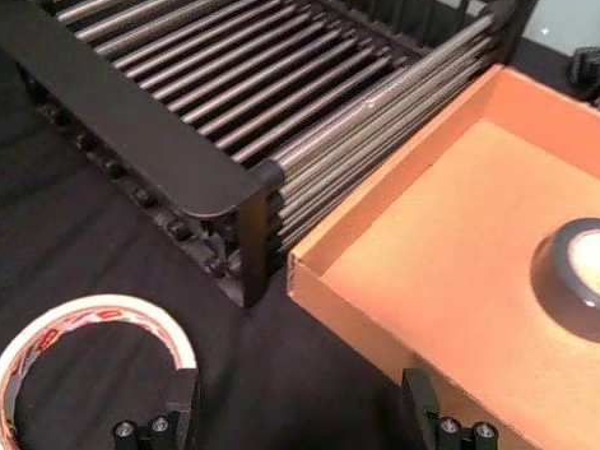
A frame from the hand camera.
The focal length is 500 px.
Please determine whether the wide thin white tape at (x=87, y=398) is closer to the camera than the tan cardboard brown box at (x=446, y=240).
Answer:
yes
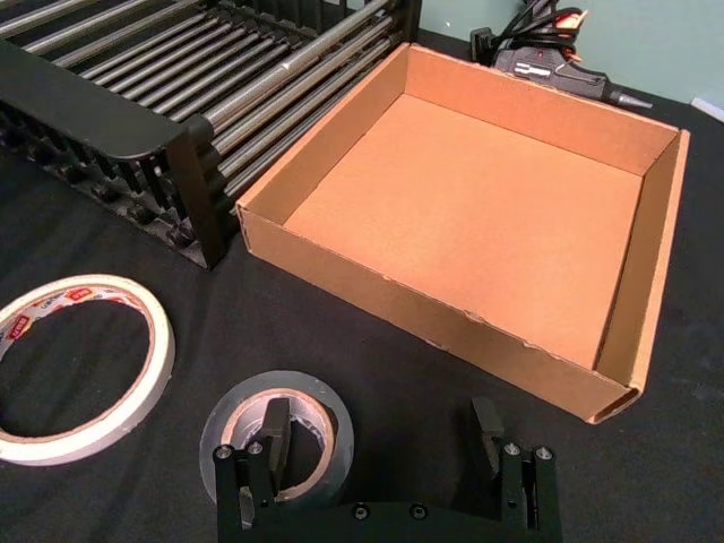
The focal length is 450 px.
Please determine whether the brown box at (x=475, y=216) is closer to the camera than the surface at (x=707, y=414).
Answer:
no
